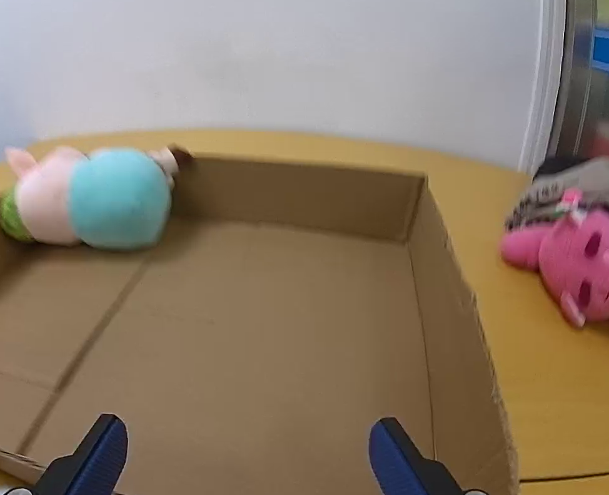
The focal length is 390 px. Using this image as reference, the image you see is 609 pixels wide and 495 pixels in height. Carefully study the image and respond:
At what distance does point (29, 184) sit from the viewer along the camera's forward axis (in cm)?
30.3

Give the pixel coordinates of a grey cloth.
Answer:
[608,183]

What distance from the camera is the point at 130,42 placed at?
0.773m

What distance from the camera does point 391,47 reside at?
0.772 metres

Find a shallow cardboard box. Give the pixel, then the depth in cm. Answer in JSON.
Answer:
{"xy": [451, 283], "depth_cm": 24.9}

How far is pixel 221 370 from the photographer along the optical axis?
0.245 meters

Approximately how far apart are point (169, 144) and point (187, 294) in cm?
55.9

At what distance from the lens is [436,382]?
24.0cm

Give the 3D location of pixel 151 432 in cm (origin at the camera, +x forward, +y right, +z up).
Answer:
(19.6, -8.9, -10.8)

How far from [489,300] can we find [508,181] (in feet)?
1.723

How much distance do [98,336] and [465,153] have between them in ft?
2.915

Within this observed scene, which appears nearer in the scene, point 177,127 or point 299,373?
point 299,373

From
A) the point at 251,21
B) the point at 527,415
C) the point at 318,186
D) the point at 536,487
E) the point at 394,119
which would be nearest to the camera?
the point at 536,487

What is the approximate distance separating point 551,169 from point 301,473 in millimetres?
725

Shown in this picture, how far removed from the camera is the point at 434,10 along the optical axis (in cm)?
71.8

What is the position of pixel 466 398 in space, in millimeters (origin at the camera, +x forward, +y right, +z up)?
(184, 90, -76)

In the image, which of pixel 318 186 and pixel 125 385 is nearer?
pixel 125 385

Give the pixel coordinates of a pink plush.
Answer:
(595, 270)

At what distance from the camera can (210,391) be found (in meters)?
0.229

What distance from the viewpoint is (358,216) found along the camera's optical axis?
416 millimetres
